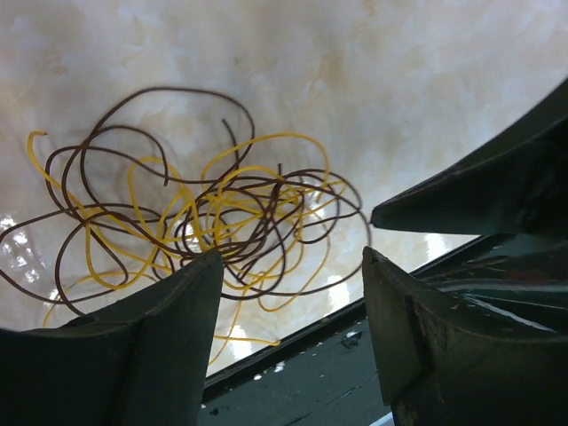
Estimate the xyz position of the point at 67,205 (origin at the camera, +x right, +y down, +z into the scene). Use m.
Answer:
(-0.120, -0.004, 0.187)

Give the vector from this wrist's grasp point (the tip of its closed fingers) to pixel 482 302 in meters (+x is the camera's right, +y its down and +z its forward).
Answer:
(0.072, 0.014, -0.021)

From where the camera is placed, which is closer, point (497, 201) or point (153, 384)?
point (153, 384)

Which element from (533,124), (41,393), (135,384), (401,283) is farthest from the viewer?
(533,124)

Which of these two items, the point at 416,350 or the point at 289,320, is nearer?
the point at 416,350

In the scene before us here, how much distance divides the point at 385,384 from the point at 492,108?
258 mm

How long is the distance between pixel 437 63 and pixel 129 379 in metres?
0.27

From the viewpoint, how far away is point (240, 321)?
249 mm

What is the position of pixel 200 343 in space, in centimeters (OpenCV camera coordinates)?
(-2.9, 4.2, 11.3)

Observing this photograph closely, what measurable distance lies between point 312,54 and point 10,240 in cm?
20.1

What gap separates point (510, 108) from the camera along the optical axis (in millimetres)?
288

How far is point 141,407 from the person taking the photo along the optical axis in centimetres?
7.3

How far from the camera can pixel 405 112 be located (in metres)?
0.25

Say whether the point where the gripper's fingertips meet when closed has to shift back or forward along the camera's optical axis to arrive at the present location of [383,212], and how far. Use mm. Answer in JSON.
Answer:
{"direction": "forward", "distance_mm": 21}

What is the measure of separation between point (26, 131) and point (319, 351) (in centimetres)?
24.5

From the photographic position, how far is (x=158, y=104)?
0.19 m

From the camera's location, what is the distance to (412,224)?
174 mm

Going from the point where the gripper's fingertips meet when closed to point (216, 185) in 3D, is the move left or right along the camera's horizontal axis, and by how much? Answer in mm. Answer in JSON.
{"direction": "left", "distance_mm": 46}

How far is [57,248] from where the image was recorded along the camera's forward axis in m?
0.19

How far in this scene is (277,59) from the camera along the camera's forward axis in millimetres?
207

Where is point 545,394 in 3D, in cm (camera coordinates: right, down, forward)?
(3.4, 2.4, 4.5)

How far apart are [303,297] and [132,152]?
0.513 feet

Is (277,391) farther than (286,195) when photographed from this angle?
Yes

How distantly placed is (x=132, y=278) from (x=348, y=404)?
22.0cm

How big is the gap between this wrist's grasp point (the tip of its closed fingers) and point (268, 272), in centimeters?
10.0

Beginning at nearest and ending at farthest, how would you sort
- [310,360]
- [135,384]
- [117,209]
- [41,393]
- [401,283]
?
[41,393] → [135,384] → [401,283] → [117,209] → [310,360]

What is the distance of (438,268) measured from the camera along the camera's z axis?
0.31m
